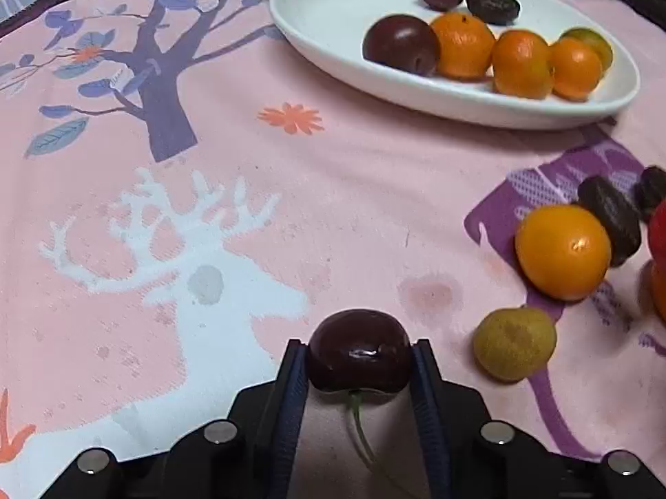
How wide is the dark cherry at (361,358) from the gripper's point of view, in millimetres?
That'd be about 28 millimetres.

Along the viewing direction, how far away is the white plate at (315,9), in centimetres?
It's 27.2 centimetres away.

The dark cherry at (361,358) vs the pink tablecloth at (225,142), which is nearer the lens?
the dark cherry

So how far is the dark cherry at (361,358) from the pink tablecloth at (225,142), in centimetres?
Close to 13.1 centimetres.

